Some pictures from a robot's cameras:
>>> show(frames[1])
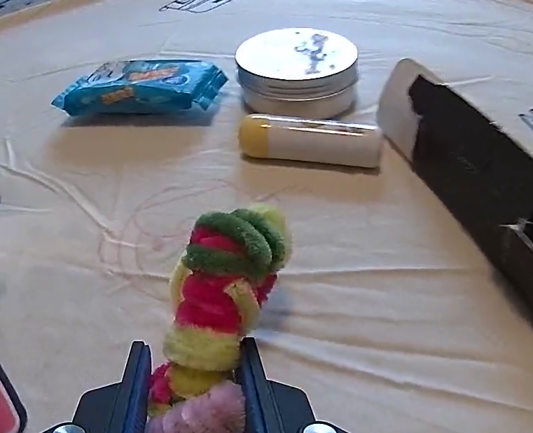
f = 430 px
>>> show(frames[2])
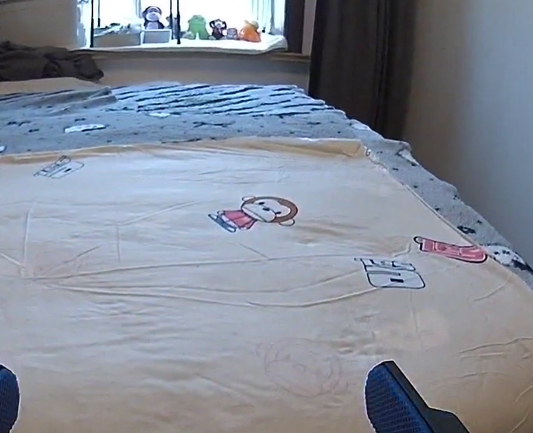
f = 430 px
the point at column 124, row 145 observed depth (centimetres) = 77.1
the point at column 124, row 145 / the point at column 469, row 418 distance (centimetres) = 70.8
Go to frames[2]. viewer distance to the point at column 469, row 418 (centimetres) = 29.2
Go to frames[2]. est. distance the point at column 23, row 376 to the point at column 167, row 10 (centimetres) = 248.3
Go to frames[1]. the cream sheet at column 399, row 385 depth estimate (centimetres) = 12.5
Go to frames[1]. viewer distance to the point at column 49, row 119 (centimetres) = 25.2
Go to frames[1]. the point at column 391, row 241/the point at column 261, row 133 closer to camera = point at column 391, row 241
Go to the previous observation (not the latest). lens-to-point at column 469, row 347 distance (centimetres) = 13.2
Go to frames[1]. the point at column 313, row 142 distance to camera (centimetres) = 19.4
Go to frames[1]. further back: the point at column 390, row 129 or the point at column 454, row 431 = point at column 390, row 129
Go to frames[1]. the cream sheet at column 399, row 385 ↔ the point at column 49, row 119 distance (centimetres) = 25.3
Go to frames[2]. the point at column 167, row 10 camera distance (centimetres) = 232.2
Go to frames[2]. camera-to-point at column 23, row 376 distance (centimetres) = 27.6
